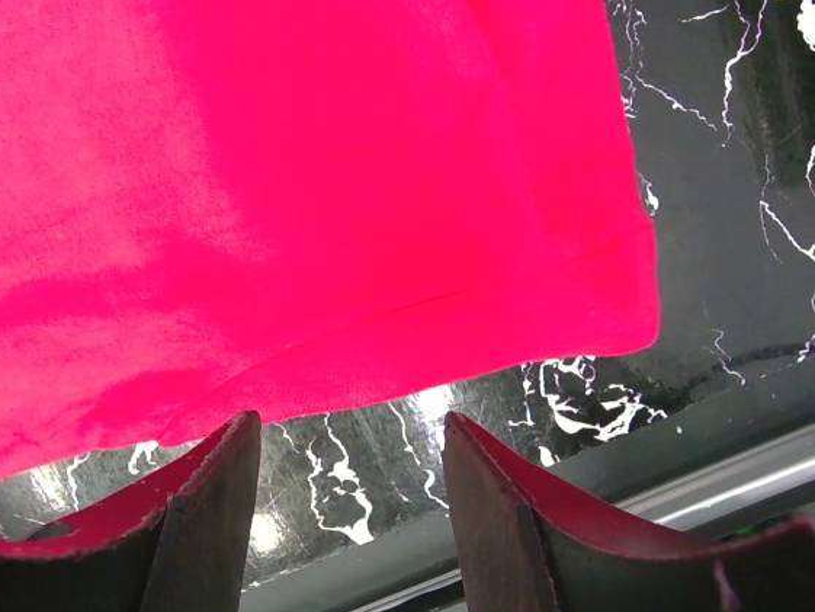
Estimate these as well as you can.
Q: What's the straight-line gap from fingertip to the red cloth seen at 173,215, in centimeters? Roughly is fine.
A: 11
